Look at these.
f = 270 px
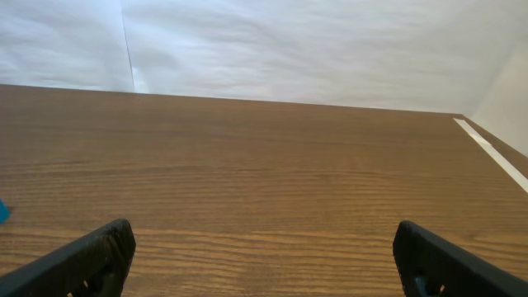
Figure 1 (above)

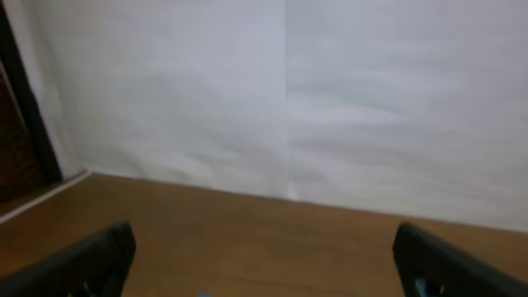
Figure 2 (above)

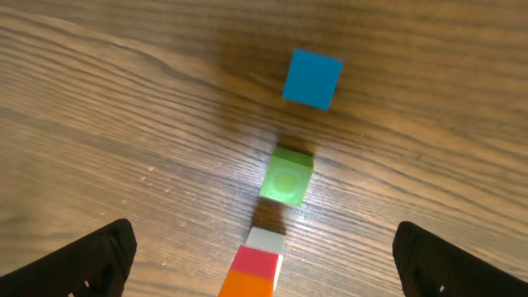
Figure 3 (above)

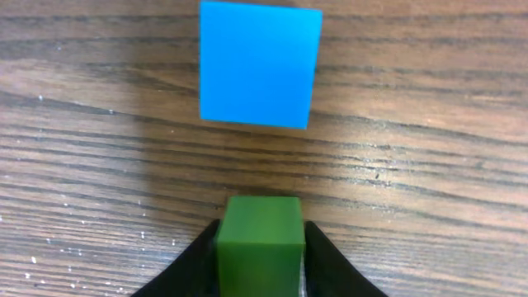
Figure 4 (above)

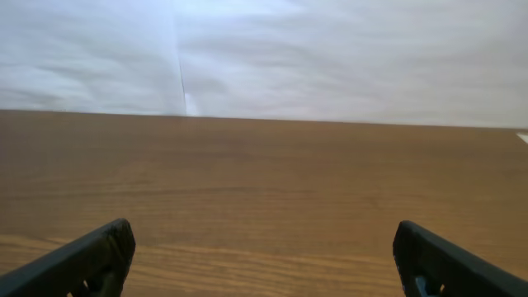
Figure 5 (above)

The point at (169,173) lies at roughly 461 mm from the camera.
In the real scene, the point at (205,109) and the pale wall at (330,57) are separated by 309 mm, point to point.
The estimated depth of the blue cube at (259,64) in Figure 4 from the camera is 69 mm.
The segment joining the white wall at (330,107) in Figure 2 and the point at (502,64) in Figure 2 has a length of 302 mm.
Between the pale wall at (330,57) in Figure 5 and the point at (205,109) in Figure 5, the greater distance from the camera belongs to the point at (205,109) in Figure 5.
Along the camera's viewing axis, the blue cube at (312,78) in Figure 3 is 150 mm out.
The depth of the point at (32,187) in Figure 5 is 426 mm.
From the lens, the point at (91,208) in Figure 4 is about 108 mm away.
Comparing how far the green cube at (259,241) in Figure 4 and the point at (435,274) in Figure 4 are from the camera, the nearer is the green cube at (259,241) in Figure 4.
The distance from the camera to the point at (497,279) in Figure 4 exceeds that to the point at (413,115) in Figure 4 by 22 mm.
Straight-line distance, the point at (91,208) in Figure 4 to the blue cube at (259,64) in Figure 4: 91 mm.
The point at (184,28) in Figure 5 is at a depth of 558 mm.
